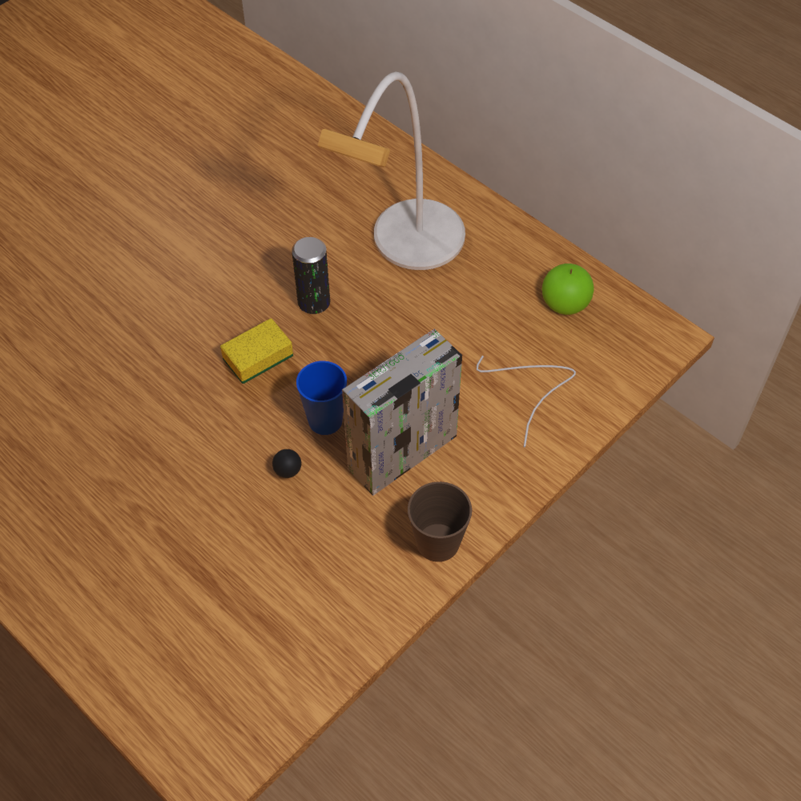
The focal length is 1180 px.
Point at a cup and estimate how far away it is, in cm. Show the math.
Position in the image: (439, 519)
Edge pixels: (422, 554), (450, 483)
Size in the image = sqrt((450 - 422)^2 + (554 - 483)^2) = 76 px
Real size ≈ 10.7 cm
Depth = focal length * real size / size in the image = 1180 * 10.7 / 76 = 166.1 cm
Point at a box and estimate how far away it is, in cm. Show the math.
Position in the image: (402, 411)
Edge pixels: (347, 450), (460, 369)
Size in the image = sqrt((460 - 347)^2 + (450 - 369)^2) = 139 px
Real size ≈ 20.0 cm
Depth = focal length * real size / size in the image = 1180 * 20.0 / 139 = 169.8 cm
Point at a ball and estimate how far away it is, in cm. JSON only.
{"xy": [287, 463], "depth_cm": 170.6}
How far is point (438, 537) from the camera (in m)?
1.575
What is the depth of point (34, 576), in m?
1.649
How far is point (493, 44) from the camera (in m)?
2.329
